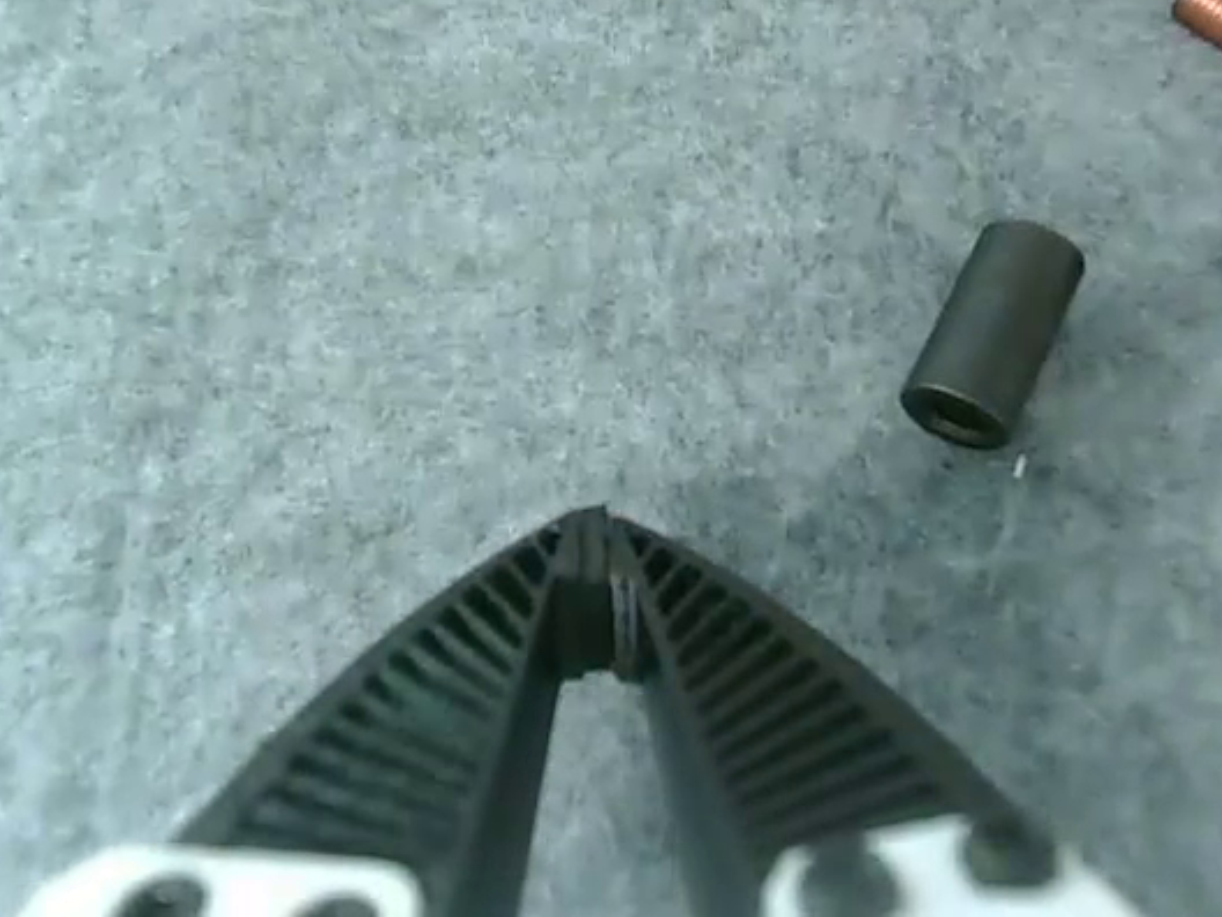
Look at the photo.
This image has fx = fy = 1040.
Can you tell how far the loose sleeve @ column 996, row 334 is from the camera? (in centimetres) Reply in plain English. That's 16.1 cm.
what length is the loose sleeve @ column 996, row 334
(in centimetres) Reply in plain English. Somewhere around 3.7 cm.
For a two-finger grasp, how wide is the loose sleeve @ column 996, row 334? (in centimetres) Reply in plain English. That'd be about 1.7 cm.
